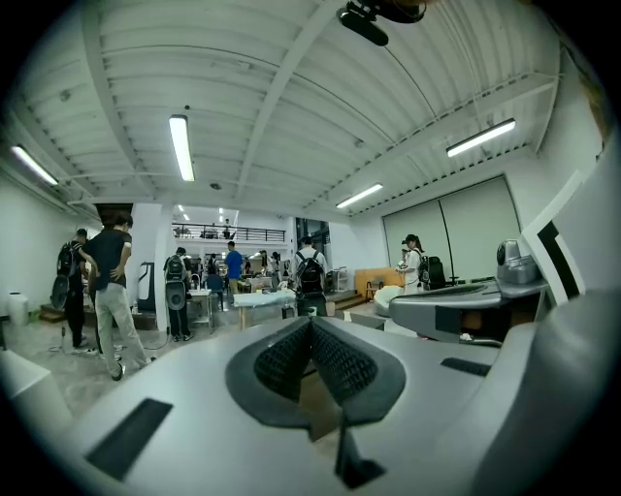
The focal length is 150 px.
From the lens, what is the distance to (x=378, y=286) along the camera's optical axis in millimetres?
4275

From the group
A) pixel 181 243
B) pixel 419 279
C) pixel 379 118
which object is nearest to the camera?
pixel 379 118

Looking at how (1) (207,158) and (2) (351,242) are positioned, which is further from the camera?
(2) (351,242)

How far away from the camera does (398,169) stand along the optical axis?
264.9 cm

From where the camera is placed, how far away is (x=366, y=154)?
226.6cm

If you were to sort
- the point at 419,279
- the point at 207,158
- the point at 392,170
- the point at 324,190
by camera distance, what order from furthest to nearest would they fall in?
the point at 324,190 → the point at 392,170 → the point at 419,279 → the point at 207,158

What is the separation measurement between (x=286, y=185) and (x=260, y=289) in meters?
2.303

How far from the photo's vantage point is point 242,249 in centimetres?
565.5

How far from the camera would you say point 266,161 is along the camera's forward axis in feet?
7.570

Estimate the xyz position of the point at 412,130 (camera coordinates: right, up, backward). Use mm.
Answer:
(1595, 1791, -1617)

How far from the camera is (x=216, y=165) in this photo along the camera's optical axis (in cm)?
216.4

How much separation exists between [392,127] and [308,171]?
5.530 feet

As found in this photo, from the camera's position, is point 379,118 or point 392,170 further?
point 392,170

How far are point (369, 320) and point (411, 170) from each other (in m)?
3.338

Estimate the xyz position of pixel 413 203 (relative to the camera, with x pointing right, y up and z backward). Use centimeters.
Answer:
(305.3, 125.0, -366.2)

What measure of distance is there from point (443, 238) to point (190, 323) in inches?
256.73

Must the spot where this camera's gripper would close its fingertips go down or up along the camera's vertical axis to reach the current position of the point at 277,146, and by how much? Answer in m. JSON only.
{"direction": "up", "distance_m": 1.617}

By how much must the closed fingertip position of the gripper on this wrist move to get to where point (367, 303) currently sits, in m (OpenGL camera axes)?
(1.852, -1.762, -4.218)

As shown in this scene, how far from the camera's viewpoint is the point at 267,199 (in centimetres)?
368.4

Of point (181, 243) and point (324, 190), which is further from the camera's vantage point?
point (181, 243)

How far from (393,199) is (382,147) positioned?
8.197 feet

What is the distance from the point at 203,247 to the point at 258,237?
7.477ft

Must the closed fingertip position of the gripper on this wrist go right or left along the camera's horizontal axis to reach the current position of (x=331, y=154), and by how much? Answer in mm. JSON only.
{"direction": "right", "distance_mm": 382}

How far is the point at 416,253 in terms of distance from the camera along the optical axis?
230.5cm

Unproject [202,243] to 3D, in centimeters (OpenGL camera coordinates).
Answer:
(-417.8, 12.4, -506.6)

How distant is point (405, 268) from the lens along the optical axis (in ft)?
7.895

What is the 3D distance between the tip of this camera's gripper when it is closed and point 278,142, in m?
2.490
